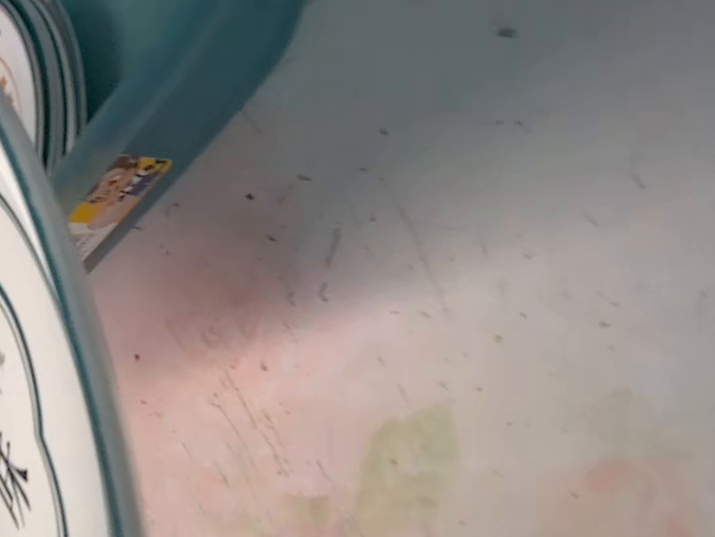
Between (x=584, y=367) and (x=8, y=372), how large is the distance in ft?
0.544

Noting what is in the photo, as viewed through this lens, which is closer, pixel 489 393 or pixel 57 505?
pixel 57 505

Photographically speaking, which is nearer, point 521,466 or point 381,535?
point 521,466

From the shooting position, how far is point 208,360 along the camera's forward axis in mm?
292

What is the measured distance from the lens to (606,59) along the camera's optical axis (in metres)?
0.225

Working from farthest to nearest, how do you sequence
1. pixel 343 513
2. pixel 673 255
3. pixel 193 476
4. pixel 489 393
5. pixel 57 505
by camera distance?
pixel 193 476, pixel 343 513, pixel 489 393, pixel 673 255, pixel 57 505

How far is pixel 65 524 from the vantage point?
0.404ft

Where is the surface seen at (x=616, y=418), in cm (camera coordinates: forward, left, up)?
(22.3, -6.7, -3.9)

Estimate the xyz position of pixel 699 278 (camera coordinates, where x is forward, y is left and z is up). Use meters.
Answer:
(0.216, -0.084, -0.002)

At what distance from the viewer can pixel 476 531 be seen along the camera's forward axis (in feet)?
0.787

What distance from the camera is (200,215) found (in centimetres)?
29.7

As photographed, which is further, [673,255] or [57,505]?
[673,255]

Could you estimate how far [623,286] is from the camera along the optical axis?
223 millimetres

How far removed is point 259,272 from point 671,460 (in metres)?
0.143

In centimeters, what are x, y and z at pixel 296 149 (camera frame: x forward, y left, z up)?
(27.3, 2.5, 4.4)

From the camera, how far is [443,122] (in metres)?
0.246

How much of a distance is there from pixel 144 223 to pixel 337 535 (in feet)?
0.506

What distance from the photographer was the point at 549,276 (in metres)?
0.232

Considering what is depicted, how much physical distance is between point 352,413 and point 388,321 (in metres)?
0.035

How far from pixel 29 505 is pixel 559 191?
174 mm

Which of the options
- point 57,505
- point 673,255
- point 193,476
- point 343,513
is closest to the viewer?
point 57,505

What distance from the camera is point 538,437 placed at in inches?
9.15

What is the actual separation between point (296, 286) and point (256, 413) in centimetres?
5.3
